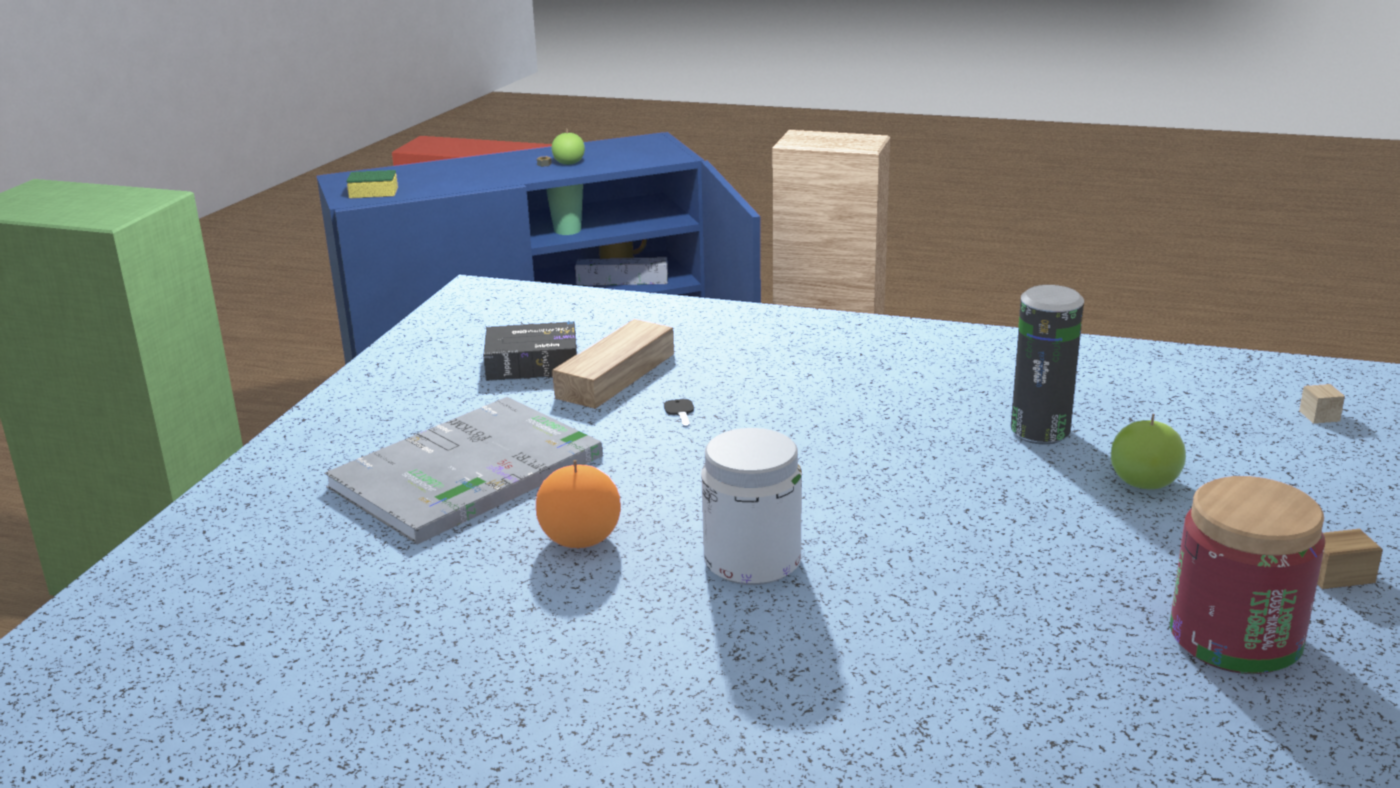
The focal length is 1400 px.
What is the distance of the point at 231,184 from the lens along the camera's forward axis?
4.81m

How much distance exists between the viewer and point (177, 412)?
2452 mm

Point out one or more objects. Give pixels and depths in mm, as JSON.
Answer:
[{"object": "jar", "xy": [752, 506], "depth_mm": 1014}]

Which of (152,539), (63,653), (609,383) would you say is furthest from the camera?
(609,383)

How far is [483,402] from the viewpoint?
4.406 feet

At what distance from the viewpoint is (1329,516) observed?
111.7 cm

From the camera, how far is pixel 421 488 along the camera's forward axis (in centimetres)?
116.7

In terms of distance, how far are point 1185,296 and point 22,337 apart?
2909 mm

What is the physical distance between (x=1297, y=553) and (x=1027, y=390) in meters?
0.35

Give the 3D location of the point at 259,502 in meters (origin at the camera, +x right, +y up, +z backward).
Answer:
(-0.373, -0.092, -1.182)

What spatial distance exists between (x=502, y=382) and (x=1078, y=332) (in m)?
0.55

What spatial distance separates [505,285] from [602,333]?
0.19m

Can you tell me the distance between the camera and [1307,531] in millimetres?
896

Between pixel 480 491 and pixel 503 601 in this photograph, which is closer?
pixel 503 601

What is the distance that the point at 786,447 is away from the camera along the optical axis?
3.397ft

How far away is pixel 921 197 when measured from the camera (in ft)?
15.40

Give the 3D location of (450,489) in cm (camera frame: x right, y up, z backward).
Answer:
(-20.8, -8.0, -116.5)

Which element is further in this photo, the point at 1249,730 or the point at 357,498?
the point at 357,498
